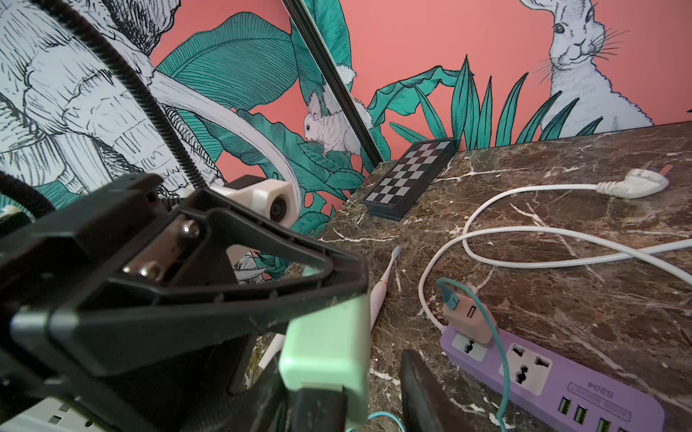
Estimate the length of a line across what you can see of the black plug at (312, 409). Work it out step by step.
Physical size ≈ 1.6 cm
Endpoints: (289, 409), (346, 409)
Size in pixels = 346 − 289 = 57 px
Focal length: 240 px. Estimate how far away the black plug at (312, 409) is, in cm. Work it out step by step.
Distance from the camera = focal length × physical size / size in pixels = 240 × 1.6 / 57 = 6.7 cm
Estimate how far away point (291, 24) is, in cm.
64.0
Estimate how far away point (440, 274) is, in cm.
38.0
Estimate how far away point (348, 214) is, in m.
0.681
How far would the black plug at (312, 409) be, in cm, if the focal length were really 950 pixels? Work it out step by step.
Distance from the camera = focal length × physical size / size in pixels = 950 × 1.6 / 57 = 26.7 cm
